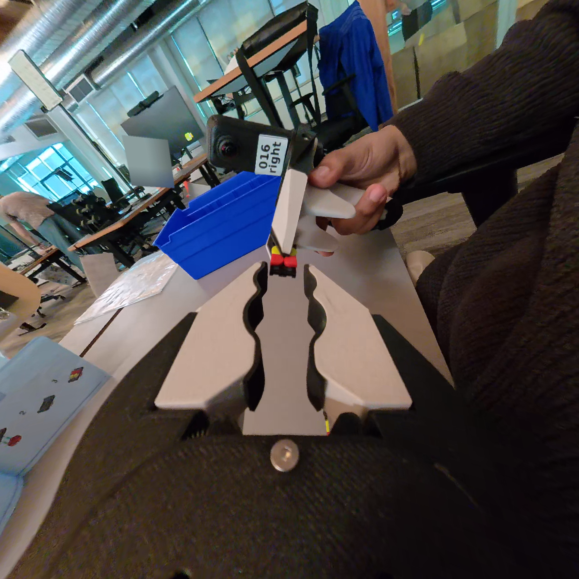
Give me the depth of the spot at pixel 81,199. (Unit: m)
2.09 m.
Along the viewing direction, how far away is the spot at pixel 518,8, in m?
2.95 m.
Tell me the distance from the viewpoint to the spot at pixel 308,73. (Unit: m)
3.68 m.
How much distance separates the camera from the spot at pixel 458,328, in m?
0.16 m.
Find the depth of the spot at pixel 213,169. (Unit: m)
4.49 m.
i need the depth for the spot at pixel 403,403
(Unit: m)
0.06 m.
